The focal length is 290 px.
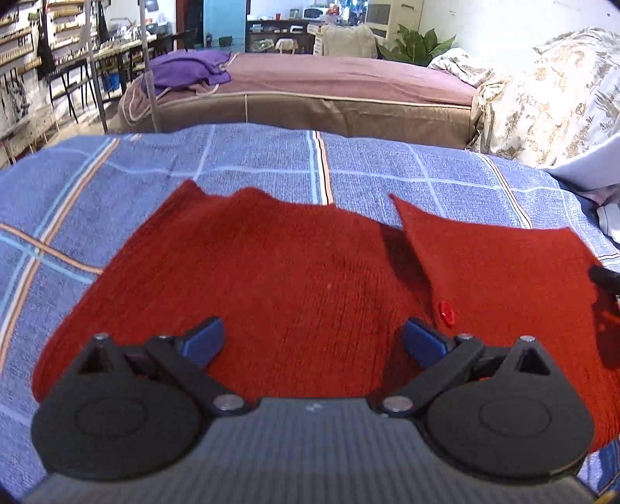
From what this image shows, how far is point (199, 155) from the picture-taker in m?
0.352

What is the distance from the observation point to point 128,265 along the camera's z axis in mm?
189

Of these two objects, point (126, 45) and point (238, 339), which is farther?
point (126, 45)

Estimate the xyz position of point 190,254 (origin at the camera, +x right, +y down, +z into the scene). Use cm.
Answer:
(-9.3, 0.3, 21.0)

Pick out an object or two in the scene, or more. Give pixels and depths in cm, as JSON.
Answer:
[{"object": "blue checked bedspread", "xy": [252, 163], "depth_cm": 34.8}, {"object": "purple cloth", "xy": [190, 74], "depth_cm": 65.8}, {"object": "small red knitted cardigan", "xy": [302, 271], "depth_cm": 20.6}]

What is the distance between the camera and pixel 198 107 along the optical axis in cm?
66.4

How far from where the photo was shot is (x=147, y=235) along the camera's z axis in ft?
0.705

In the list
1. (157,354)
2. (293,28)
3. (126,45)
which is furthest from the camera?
(293,28)

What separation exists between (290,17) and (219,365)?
5.139 metres

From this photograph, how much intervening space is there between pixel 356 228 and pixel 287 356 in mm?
135

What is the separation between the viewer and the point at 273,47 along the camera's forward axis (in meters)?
3.763

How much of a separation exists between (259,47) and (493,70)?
4.133m

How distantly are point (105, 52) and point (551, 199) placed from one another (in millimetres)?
3356

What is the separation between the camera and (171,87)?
2.140ft

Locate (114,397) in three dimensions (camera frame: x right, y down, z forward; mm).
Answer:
(-49, 36, 53)

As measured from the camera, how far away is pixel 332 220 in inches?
10.10

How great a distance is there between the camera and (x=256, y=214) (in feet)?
0.811

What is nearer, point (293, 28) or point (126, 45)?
point (126, 45)
